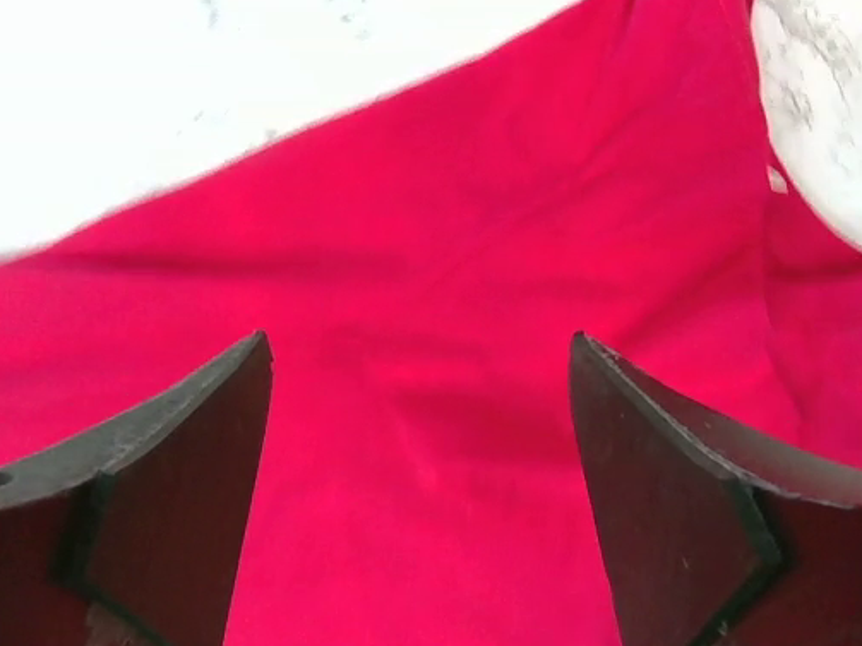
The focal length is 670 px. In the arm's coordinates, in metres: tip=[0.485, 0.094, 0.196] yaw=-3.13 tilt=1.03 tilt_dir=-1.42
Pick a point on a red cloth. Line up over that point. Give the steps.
Red cloth: at (420, 249)
Going straight down, the gripper lands at: (502, 356)
Offset right in the image ~ -0.039 m
Offset up in the image ~ 0.052 m
Image right, in the arm's axes = (cos(yaw), sin(yaw)) = (cos(-3.13), sin(-3.13)) = (-1.000, -0.012)
Image up, in the arm's axes = (-sin(yaw), cos(yaw)) = (0.012, -1.000)
Move = offset right * image right + offset up * image up = -0.039 * (-1.000, -0.012) + 0.052 * (0.012, -1.000) = (0.040, -0.052) m
New position = tip + move = (0.485, 0.094) + (0.040, -0.052) = (0.525, 0.042) m
Length of the move = sqrt(0.040**2 + (-0.052)**2) = 0.066 m
Lined up before moving (within 0.02 m)? 0.066 >= 0.02, so no
